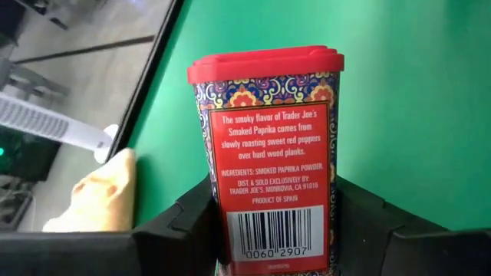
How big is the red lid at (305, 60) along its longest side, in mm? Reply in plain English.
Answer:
The estimate for the length of the red lid at (305, 60) is 43 mm.
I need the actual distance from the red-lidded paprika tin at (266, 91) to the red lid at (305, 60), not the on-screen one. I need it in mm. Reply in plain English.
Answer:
The real-world distance between the red-lidded paprika tin at (266, 91) and the red lid at (305, 60) is approximately 13 mm.
